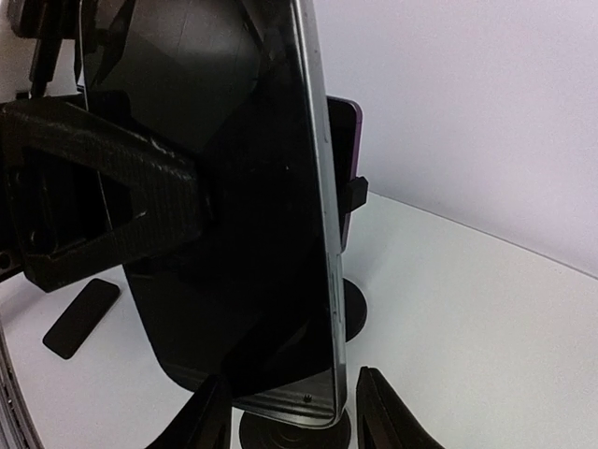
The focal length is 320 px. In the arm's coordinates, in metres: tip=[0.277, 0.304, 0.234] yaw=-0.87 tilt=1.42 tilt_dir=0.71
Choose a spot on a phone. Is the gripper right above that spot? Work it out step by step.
Phone: at (215, 79)
Spot straight below the gripper: (290, 389)
Gap right in the image ≈ -0.012 m
Gap up in the image ≈ 0.027 m
Image right, in the arm's axes = (cos(yaw), sin(yaw)) = (cos(-0.87), sin(-0.87)) = (0.645, -0.764)
Image up, in the arm's axes = (-sin(yaw), cos(yaw)) = (0.764, 0.645)
Move = gap right * image right + gap up * image up = -0.012 * (0.645, -0.764) + 0.027 * (0.764, 0.645) = (0.013, 0.027) m
Goal = tip + move = (0.277, 0.304) + (0.013, 0.027) = (0.290, 0.331) m
Distance to move = sqrt(0.013^2 + 0.027^2) = 0.030 m
Lined up (within 0.02 m)? 0.030 >= 0.02, so no
